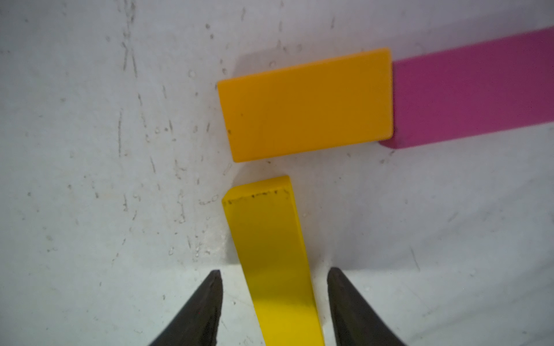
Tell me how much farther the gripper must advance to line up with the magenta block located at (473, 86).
0.8 centimetres
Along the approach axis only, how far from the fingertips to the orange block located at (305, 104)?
1.0 centimetres
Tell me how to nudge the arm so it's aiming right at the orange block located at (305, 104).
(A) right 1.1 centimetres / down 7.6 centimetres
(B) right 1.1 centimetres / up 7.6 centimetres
B
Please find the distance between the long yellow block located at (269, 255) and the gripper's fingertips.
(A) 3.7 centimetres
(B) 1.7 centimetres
B
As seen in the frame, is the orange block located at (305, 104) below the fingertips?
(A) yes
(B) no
B
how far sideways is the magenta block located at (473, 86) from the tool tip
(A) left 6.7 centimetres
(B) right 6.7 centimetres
B
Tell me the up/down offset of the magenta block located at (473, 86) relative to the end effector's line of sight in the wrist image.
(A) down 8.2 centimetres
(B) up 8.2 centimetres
B
